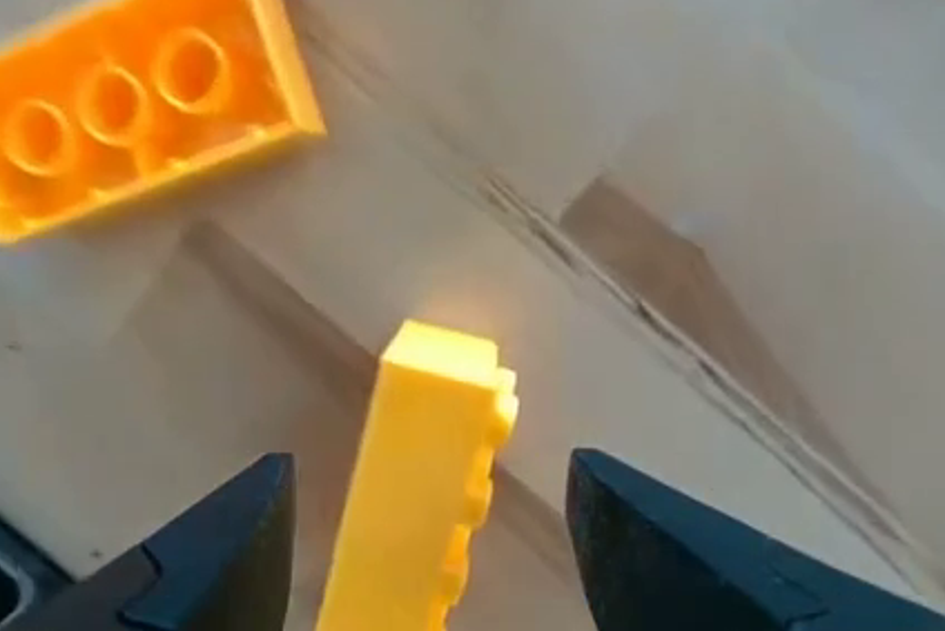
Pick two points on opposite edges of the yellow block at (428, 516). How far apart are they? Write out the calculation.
Actual span ~ 2.3 cm
Endpoints: (347, 496), (477, 529)
Apparent span = sqrt((477 - 347)**2 + (529 - 496)**2) = 134 px
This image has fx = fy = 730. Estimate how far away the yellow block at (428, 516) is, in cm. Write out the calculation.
Depth = focal length * actual span / apparent span = 730 * 2.3 / 134 = 12.5 cm
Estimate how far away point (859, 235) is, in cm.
12.7
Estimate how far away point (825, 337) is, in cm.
13.3
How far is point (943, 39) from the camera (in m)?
0.118
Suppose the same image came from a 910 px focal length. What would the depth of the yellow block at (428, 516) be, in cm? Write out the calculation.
Depth = focal length * actual span / apparent span = 910 * 2.3 / 134 = 15.6 cm
